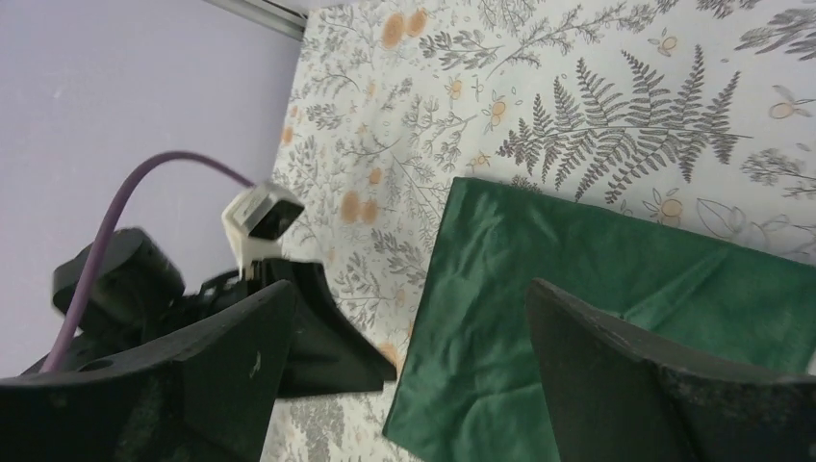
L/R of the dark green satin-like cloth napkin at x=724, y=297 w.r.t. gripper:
right
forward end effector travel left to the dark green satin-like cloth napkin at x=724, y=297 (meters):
0.027
